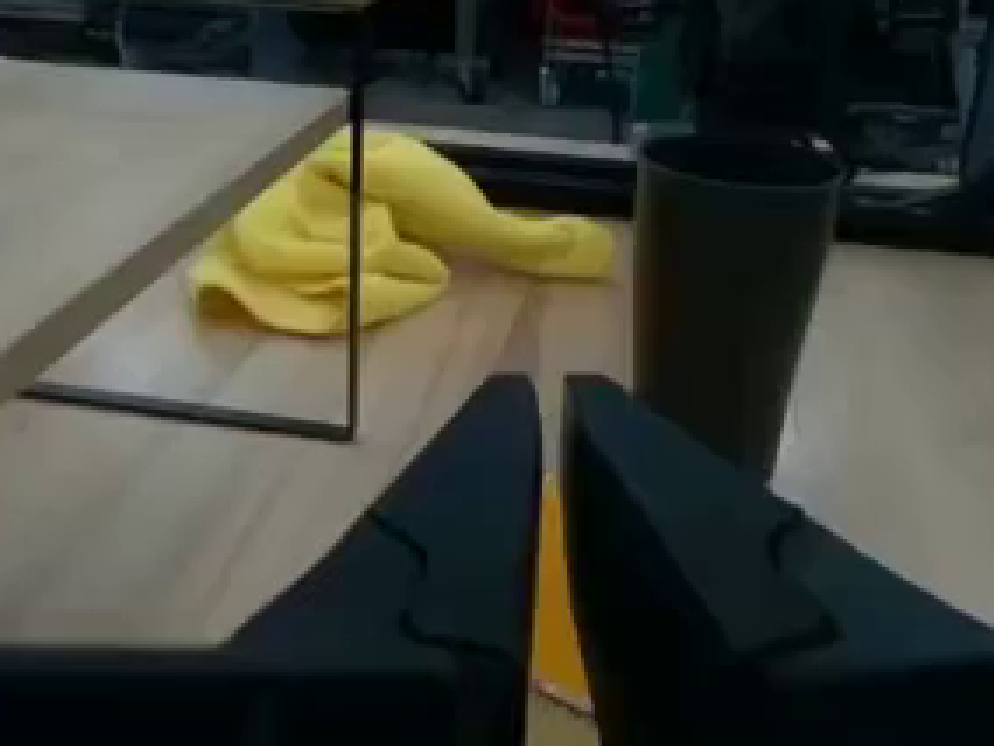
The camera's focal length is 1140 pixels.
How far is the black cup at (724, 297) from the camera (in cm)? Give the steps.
Real size ≈ 6.6 cm
Opposite edges: (634, 279), (809, 314)
Size in pixels = sqrt((809 - 634)^2 + (314 - 279)^2) = 178 px
Depth = focal length * real size / size in pixels = 1140 * 6.6 / 178 = 42.3 cm
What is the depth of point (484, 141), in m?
0.833
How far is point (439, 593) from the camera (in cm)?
6.5
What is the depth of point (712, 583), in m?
0.067
